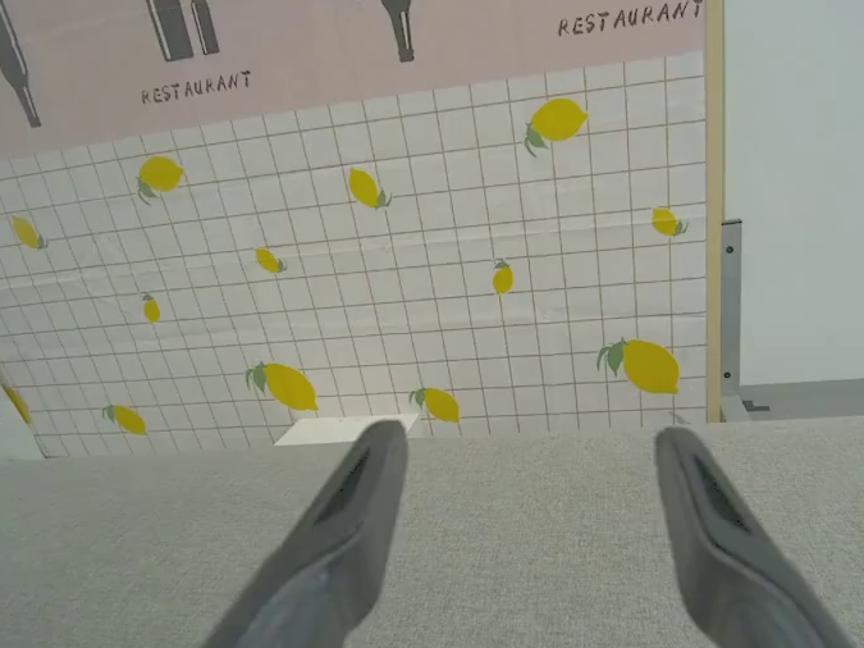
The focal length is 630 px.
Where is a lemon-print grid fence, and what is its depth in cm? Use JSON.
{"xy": [385, 318], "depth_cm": 97.2}
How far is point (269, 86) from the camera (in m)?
0.855
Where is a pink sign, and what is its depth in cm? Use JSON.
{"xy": [55, 36], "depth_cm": 87.1}
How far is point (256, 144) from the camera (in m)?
0.891
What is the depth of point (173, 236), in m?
0.970
